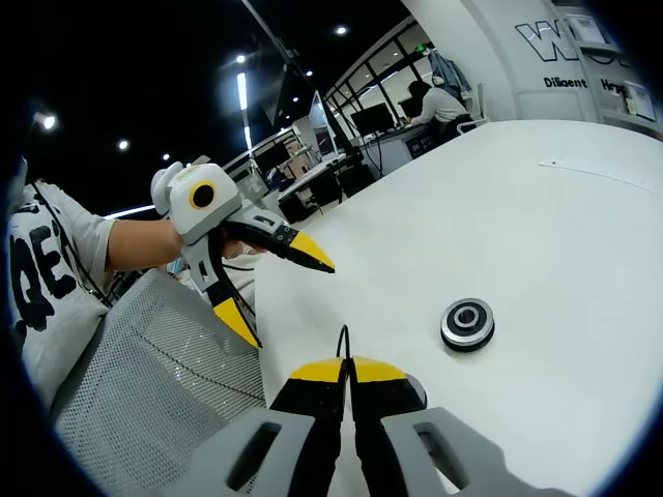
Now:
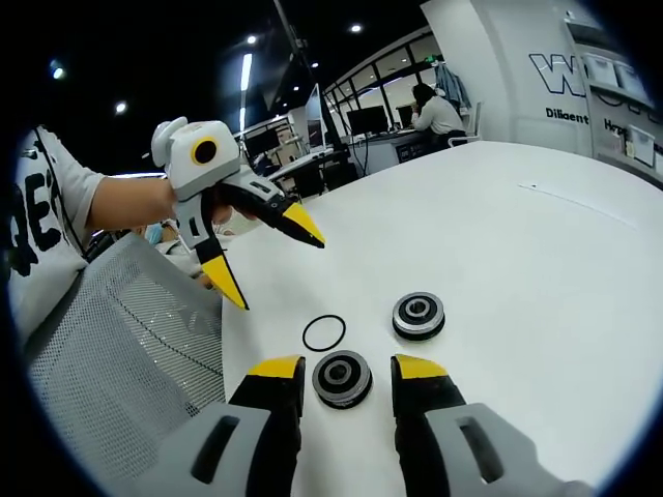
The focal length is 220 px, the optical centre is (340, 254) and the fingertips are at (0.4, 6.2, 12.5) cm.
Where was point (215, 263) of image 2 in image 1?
[226, 306]
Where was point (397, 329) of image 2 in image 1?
[446, 342]
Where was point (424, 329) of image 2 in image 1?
[475, 340]
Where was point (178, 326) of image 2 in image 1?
[213, 351]
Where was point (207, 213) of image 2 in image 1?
[217, 252]
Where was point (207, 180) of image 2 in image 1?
[211, 222]
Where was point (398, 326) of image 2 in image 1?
[447, 339]
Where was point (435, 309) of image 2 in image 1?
[484, 316]
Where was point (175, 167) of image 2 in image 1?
[177, 214]
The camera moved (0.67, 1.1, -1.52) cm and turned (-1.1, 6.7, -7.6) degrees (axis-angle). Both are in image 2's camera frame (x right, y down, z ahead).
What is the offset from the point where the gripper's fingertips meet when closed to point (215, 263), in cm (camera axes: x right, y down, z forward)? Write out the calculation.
Same point in image 1: (226, 306)
Lens distortion: too large to triangulate
Depth ≈ 15.3 cm
Right of the camera ≈ -9.8 cm
Down from the camera ≈ 0.7 cm
Offset = (right, down, depth) - fingertips = (-9.8, 0.7, 15.3) - (0.4, 6.2, 12.5) = (-10.2, -5.5, 2.8) cm
Between the fingers? no
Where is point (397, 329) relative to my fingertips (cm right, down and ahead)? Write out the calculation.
Same point in image 1: (446, 342)
Lens distortion: too large to triangulate
Depth ≈ 16.1 cm
Right of the camera ≈ 4.4 cm
Down from the camera ≈ 5.9 cm
Offset = (right, down, depth) - fingertips = (4.4, 5.9, 16.1) - (0.4, 6.2, 12.5) = (4.0, -0.3, 3.6) cm
Between the fingers? no
